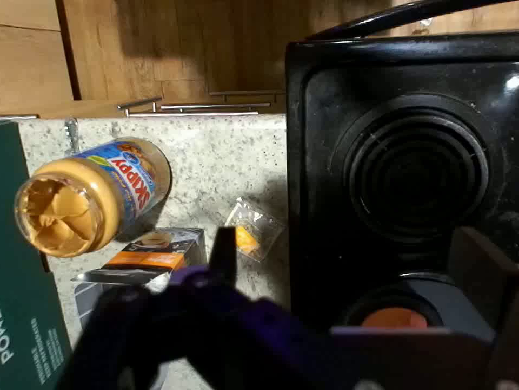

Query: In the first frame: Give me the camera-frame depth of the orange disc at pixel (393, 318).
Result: 32.8 cm
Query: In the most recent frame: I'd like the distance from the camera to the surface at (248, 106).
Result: 134.5 cm
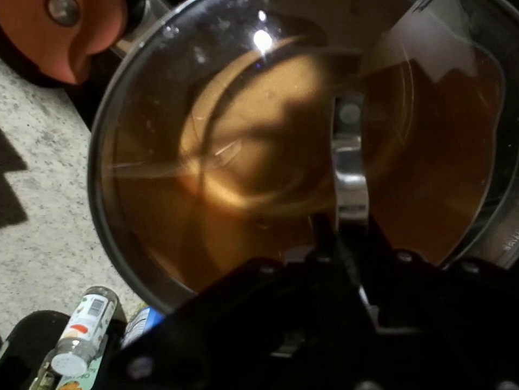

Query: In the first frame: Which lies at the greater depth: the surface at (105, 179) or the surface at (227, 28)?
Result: The surface at (227, 28)
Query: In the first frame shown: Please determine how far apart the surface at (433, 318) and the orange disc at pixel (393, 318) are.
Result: 3.4 cm
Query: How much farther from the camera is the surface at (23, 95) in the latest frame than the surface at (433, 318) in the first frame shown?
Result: 5.5 cm
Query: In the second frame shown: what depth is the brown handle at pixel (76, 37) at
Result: 16.7 cm
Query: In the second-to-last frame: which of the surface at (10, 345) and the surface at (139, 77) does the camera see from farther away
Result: The surface at (139, 77)
